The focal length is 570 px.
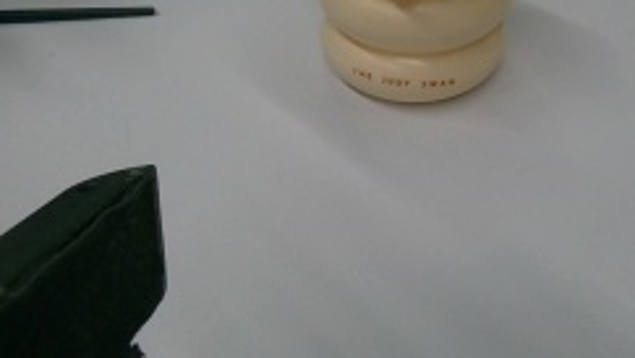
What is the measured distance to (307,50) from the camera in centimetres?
34.0

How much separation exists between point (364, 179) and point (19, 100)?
0.657 ft

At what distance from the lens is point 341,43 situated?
0.291 metres

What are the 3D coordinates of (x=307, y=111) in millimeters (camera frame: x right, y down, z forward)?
(-5, -37, 305)

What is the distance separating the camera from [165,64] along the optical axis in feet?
1.120

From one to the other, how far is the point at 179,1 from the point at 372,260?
239 millimetres

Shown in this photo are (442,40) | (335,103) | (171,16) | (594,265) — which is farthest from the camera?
(171,16)

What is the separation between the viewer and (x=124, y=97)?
1.065ft

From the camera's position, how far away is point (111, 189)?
8.2 cm

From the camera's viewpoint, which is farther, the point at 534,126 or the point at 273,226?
the point at 534,126

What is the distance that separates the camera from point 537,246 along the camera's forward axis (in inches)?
9.41

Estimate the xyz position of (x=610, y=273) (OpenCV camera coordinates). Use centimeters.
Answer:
(12.2, 4.0, 22.8)

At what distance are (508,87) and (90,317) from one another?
0.905 ft

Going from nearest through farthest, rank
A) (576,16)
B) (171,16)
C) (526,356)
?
(526,356), (576,16), (171,16)

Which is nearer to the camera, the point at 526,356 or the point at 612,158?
the point at 526,356

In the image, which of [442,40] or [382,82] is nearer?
[442,40]

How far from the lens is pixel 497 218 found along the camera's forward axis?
250mm

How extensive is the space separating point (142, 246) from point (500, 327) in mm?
171

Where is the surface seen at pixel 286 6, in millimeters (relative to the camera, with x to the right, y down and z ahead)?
(-20, -114, 372)

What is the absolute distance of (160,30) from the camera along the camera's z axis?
0.364 metres

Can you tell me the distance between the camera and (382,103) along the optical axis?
0.305 m

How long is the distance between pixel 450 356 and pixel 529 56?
0.629 ft

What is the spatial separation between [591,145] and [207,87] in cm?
20.9
